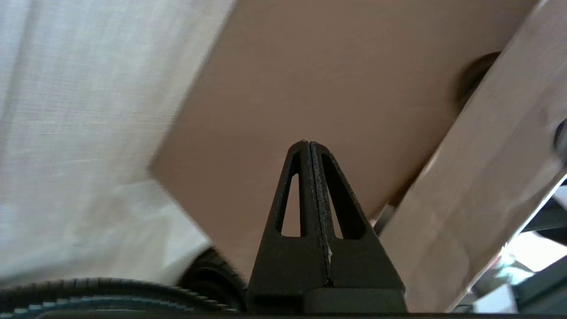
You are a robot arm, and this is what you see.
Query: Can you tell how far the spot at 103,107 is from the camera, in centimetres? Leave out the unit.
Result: 15.6
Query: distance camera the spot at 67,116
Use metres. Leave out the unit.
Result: 0.143
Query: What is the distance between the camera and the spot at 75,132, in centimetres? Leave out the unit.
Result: 15.3
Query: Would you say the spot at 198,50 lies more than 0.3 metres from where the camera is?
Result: No.
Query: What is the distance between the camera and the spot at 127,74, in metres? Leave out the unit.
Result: 0.154
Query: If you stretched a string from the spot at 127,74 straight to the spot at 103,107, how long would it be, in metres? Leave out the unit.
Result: 0.023
